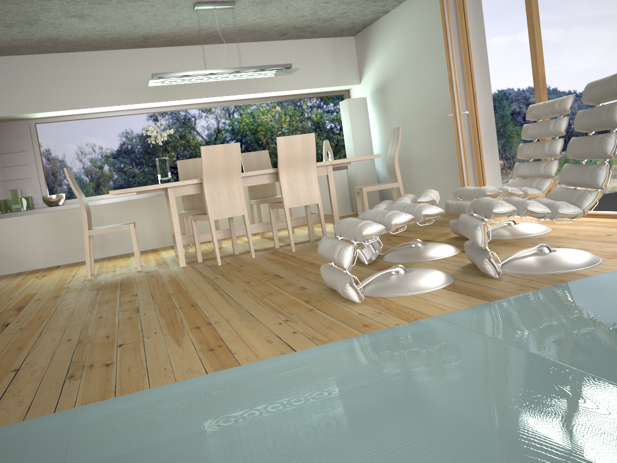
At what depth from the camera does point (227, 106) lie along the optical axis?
7337 millimetres

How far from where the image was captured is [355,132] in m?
7.06

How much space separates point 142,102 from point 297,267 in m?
3.73

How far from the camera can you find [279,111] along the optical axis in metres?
7.58

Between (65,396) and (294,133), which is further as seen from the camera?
(294,133)

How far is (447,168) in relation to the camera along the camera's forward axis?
5.89m

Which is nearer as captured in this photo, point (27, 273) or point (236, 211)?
point (236, 211)

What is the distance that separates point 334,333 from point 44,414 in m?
1.11

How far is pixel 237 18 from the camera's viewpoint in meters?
5.85

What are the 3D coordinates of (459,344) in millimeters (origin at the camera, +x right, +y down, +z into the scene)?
(541, 404, 1950)

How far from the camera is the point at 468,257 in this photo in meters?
3.14

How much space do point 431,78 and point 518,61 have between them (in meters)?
14.2

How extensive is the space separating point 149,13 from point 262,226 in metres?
2.39

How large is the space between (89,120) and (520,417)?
6.60 metres

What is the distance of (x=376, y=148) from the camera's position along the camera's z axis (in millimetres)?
7386

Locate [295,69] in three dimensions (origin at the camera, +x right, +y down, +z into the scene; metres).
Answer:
(-0.13, -1.66, 5.48)

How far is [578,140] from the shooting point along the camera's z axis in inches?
118

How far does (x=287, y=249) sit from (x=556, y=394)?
11.9 feet

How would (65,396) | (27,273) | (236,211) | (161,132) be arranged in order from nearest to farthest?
1. (65,396)
2. (236,211)
3. (161,132)
4. (27,273)

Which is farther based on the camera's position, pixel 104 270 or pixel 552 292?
pixel 104 270

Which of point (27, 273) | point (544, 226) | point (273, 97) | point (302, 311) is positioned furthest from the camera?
point (273, 97)

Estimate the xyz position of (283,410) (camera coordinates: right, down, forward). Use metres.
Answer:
(-0.07, 0.53, 1.61)

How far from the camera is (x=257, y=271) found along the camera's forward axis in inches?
159
